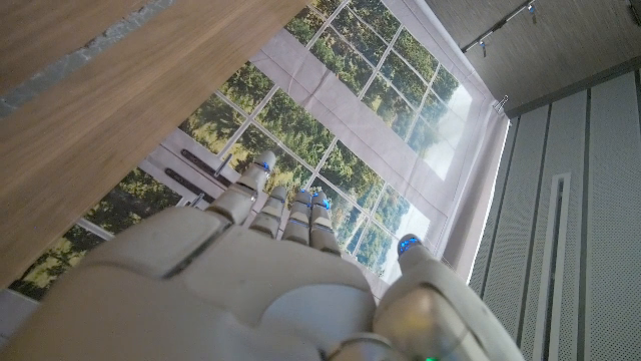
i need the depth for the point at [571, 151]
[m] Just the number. 1.55
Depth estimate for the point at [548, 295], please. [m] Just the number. 1.24
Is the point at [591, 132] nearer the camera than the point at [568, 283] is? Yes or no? no
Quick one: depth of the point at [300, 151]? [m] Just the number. 0.58
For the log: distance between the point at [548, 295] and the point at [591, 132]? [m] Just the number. 1.09
